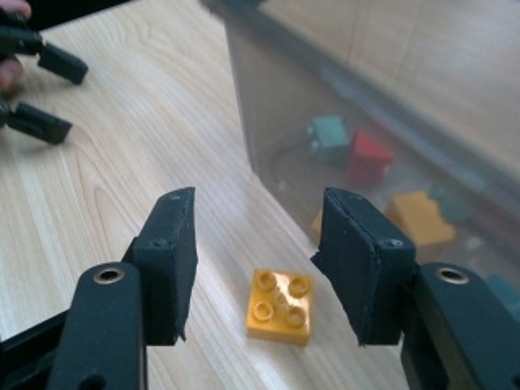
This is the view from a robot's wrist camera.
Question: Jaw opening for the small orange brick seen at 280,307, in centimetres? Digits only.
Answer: 3

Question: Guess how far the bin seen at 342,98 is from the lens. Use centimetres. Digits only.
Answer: 10

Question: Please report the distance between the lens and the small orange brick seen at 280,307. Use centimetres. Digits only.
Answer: 18

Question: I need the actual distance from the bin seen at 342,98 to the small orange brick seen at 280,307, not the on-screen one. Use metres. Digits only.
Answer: 0.11

